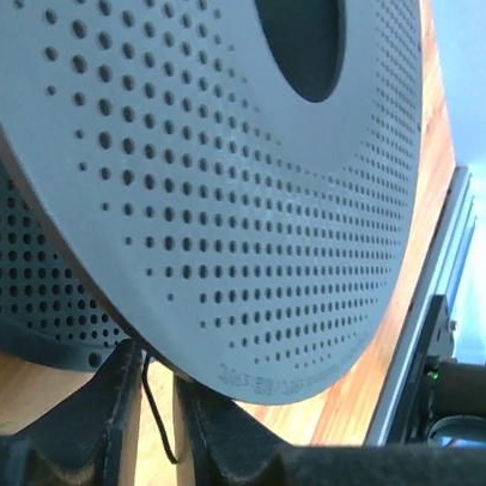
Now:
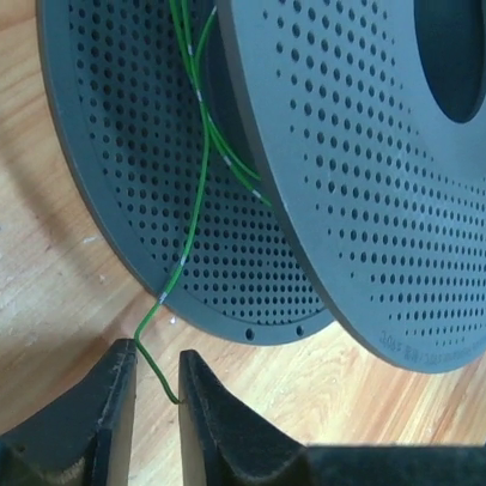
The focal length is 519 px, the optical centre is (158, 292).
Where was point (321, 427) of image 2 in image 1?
hidden
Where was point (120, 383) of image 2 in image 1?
on the gripper
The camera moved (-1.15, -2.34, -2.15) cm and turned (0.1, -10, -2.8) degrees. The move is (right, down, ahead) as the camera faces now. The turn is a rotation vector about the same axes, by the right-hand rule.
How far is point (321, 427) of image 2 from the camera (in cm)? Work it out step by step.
Match in image 1: hidden, so can't triangulate
Depth: about 22.8 cm
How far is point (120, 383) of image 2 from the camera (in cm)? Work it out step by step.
Match in image 1: it moves with the camera, so can't triangulate
Depth: about 11.2 cm
